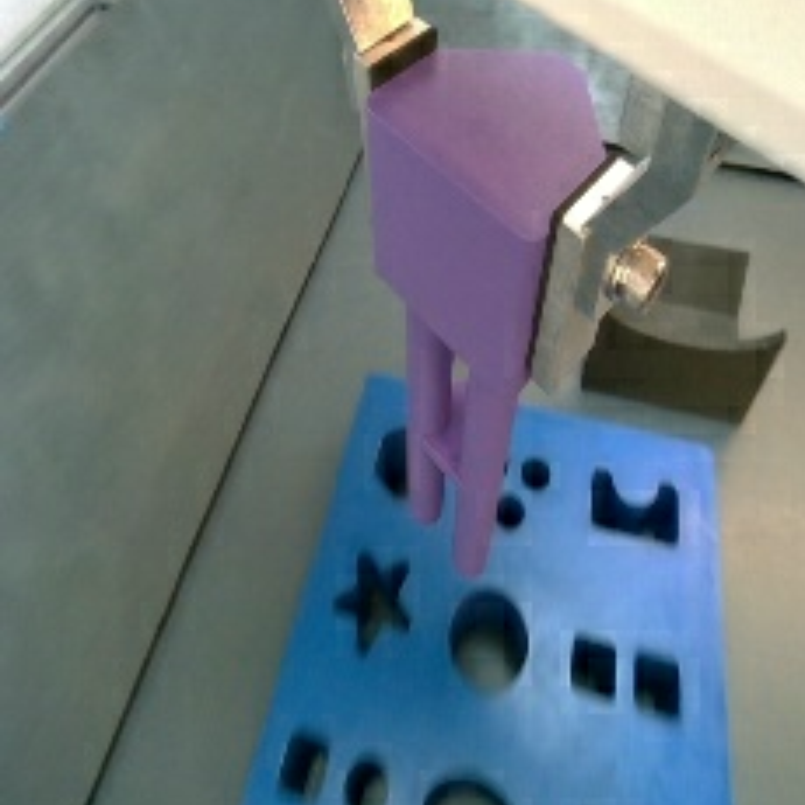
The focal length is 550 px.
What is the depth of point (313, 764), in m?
0.31
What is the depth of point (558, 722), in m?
0.27
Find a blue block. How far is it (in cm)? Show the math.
Location: (600, 589)
Opposite edges: (302, 602), (719, 602)
Size in pixels = 719 − 302 = 417 px
True size ≈ 23.0 cm
Distance from the camera = focal length × true size ÷ size in pixels = 550 × 23.0 ÷ 417 = 30.3 cm
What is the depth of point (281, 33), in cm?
50.3
